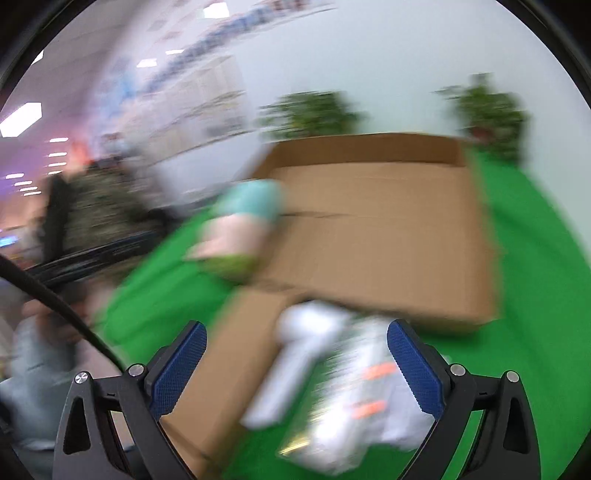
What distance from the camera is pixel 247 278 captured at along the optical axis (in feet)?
1.136

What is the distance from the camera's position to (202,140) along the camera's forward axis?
1713 mm

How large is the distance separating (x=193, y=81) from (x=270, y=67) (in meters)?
0.749

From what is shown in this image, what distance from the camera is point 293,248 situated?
370 mm

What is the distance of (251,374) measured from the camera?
0.215m

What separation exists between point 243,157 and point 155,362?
1822mm

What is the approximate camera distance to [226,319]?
0.906ft

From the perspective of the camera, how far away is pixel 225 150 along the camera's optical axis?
1.683m

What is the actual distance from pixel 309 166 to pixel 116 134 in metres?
3.325

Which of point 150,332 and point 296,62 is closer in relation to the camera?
point 150,332

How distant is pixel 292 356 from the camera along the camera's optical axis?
234 mm

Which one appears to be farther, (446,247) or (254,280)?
(254,280)

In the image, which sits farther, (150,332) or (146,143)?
(146,143)

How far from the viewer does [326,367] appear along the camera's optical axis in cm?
22.6

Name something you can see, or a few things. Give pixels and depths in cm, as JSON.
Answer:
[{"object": "white packet", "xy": [347, 391], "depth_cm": 18.4}]

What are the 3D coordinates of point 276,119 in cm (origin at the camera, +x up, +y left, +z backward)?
(79.1, 10.4, -114.8)

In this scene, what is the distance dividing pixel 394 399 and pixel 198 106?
82.66 inches

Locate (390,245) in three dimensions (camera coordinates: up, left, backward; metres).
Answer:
(0.014, -0.144, -0.315)
